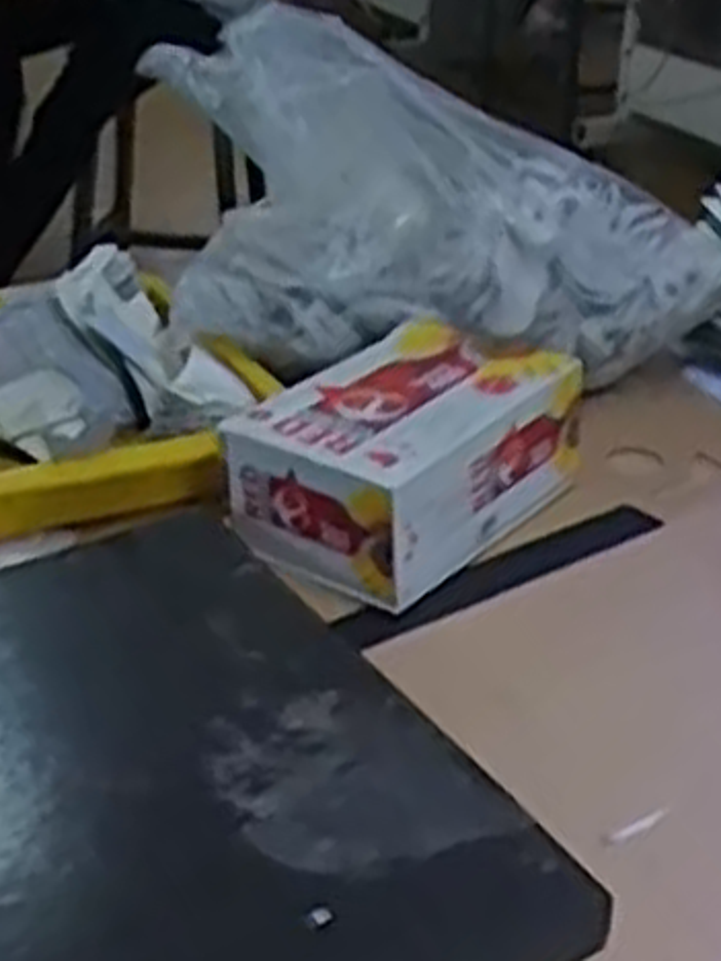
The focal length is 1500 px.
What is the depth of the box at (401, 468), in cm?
75.4
